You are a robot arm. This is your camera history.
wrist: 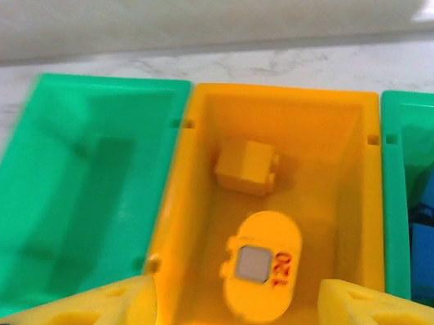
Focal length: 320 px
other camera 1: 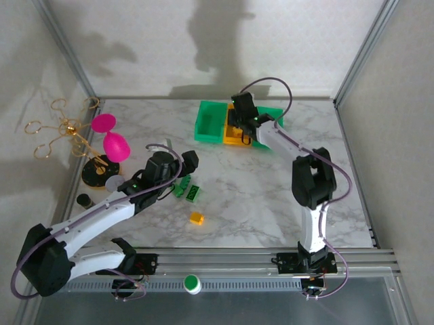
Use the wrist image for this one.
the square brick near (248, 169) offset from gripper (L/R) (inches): right by 0.3
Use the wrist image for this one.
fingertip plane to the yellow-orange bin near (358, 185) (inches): 4.0
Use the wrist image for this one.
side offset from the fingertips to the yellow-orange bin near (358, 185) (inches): right by 2.8
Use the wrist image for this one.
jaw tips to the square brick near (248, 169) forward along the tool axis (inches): 5.7
